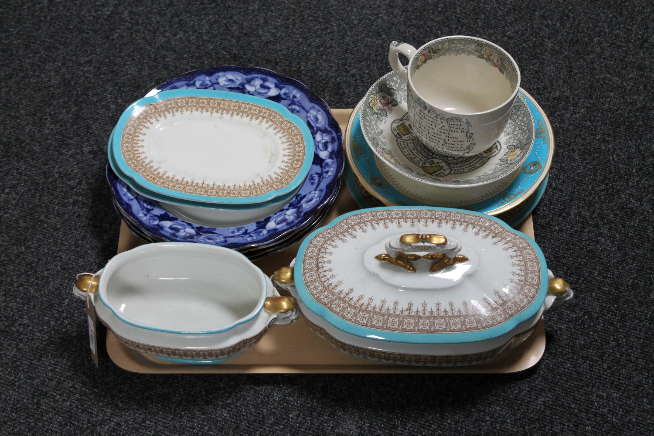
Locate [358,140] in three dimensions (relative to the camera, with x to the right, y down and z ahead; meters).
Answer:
(0.04, -0.10, 0.75)

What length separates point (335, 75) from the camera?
1079mm

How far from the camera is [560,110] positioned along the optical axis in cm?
104

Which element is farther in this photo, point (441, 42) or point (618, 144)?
point (618, 144)

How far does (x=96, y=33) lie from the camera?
43.9 inches

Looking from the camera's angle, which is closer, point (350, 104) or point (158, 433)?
point (158, 433)

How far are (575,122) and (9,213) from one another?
0.94 m

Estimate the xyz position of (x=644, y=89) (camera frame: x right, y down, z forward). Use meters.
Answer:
(0.56, -0.23, 1.05)

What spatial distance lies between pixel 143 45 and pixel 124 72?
0.23ft

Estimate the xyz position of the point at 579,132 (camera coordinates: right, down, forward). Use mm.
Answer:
(430, -145, 1011)

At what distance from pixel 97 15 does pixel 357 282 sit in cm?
86

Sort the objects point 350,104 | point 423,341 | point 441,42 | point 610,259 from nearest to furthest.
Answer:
point 423,341, point 441,42, point 610,259, point 350,104

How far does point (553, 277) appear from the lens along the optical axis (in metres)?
0.60

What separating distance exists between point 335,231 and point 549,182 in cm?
50

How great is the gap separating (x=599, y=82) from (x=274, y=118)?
637 mm

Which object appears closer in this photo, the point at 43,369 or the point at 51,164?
the point at 43,369

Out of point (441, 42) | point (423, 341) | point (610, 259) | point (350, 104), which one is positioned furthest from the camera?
point (350, 104)

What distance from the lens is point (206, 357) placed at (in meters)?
0.63

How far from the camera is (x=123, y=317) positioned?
1.96ft

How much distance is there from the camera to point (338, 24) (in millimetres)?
1130

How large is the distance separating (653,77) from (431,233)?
730mm

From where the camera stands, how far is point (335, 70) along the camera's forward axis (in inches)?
42.6

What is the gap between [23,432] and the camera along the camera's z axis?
2.54ft
